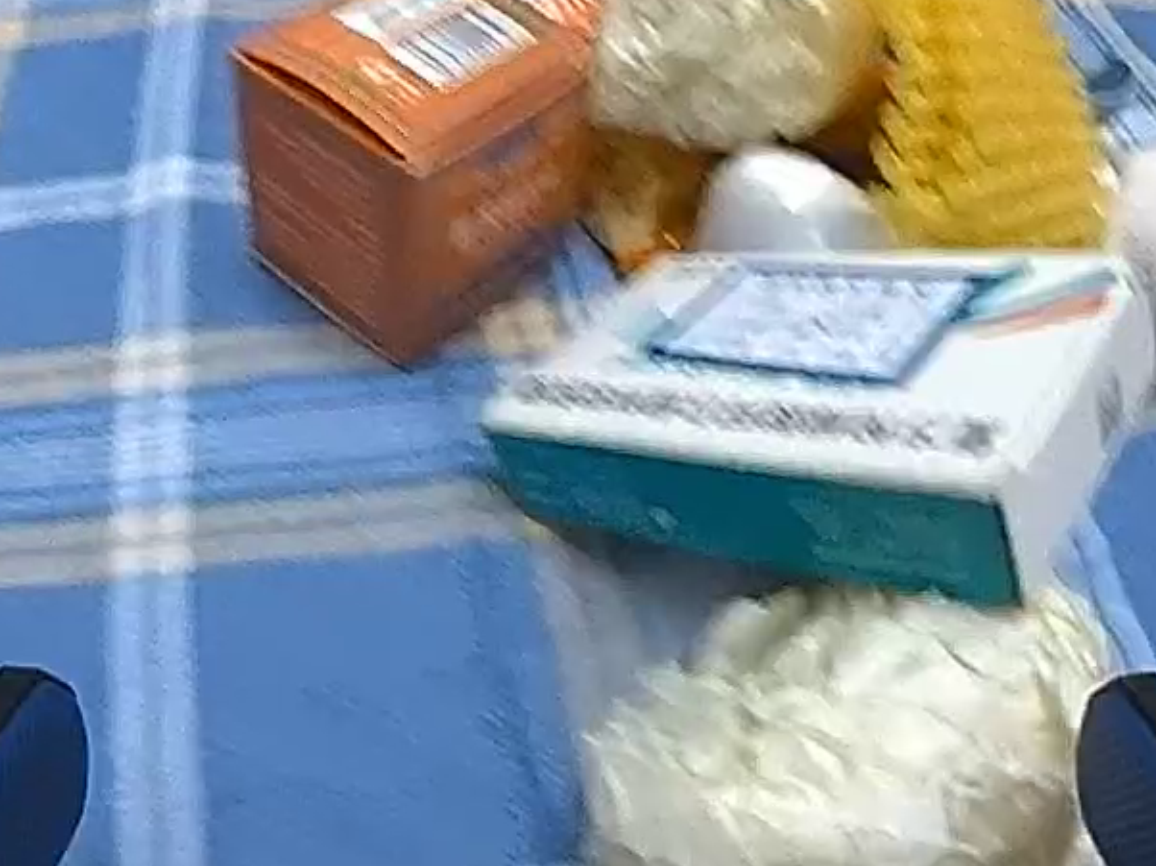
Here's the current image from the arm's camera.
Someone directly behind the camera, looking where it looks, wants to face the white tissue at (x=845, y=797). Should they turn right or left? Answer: Right
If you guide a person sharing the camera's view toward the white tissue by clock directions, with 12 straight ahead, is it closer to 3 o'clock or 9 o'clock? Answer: 3 o'clock
